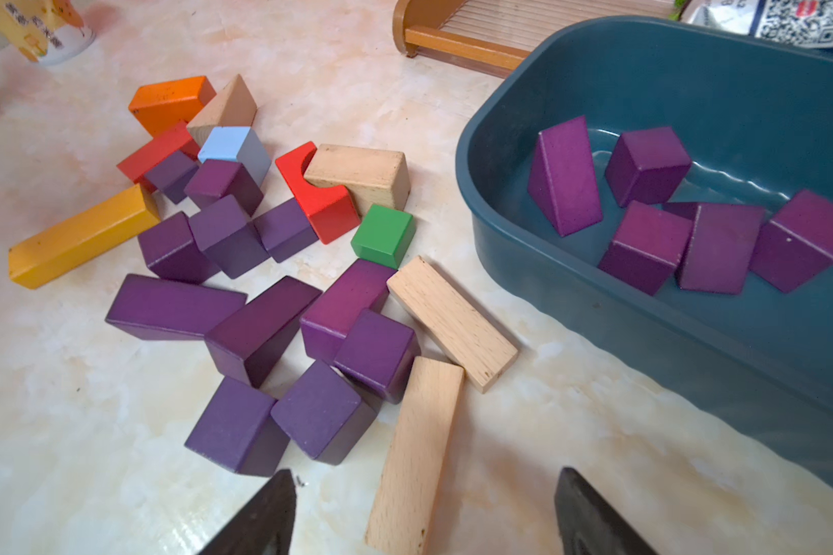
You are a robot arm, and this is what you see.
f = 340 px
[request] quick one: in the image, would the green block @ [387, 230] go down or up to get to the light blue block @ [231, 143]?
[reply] Up.
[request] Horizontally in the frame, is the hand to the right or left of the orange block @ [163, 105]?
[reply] Right.
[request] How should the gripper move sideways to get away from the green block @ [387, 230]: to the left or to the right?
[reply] Right.
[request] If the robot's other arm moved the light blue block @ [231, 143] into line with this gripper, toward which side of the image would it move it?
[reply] Right.
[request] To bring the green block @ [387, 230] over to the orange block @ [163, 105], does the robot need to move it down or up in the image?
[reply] Up.
